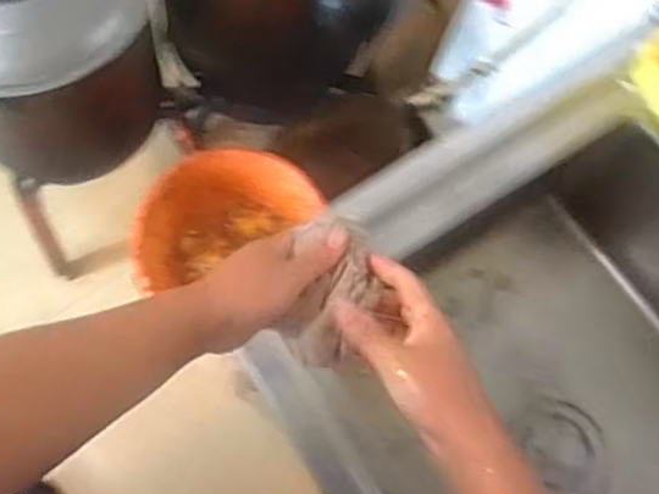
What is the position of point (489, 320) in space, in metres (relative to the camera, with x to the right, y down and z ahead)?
(0.186, 0.083, 0.951)

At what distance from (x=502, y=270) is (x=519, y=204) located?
3.47 inches

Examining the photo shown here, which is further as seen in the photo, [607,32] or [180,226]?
[180,226]

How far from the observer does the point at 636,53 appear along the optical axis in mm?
803

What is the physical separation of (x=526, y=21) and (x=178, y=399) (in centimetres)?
86.8

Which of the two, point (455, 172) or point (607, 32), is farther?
point (607, 32)

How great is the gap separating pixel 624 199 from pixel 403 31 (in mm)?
732

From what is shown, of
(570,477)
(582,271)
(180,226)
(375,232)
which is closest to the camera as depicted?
(375,232)

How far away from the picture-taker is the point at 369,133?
58.95 inches

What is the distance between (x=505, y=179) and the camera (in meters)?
0.778

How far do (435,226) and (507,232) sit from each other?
0.279 meters

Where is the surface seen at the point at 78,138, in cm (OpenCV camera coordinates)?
(-35.8, -15.5, 101.9)

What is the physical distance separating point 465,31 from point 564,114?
0.492m

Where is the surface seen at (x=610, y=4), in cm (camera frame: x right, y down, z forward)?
(33.3, -29.5, 92.8)

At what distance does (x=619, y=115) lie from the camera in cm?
78.8

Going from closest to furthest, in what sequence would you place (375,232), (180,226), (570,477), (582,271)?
(375,232), (570,477), (582,271), (180,226)

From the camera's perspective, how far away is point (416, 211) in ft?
2.493

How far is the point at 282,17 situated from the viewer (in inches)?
45.27

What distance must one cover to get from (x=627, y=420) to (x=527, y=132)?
41.8 cm

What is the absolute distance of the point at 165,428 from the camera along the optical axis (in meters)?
1.385

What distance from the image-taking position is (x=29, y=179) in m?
1.103

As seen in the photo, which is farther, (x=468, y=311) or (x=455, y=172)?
(x=468, y=311)

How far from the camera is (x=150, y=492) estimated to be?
138.2cm
